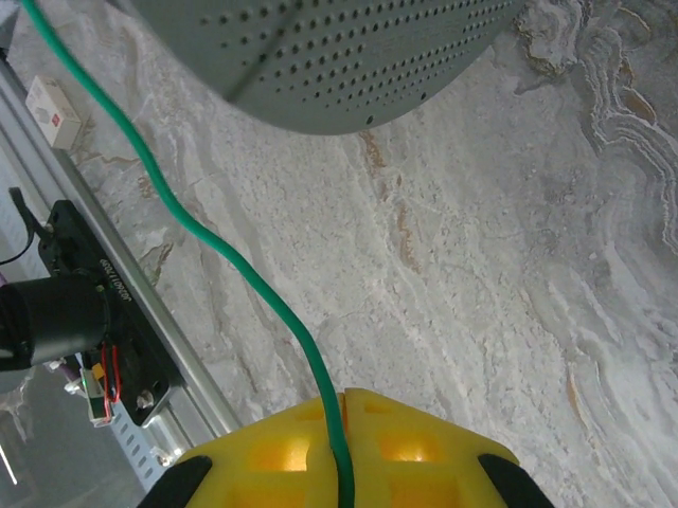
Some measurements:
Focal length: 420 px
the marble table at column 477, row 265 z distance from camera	18.6 cm
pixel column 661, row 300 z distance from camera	15.2 cm
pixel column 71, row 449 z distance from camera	40.9 cm
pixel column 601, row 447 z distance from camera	16.8 cm
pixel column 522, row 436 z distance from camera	18.3 cm
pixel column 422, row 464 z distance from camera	6.1 cm
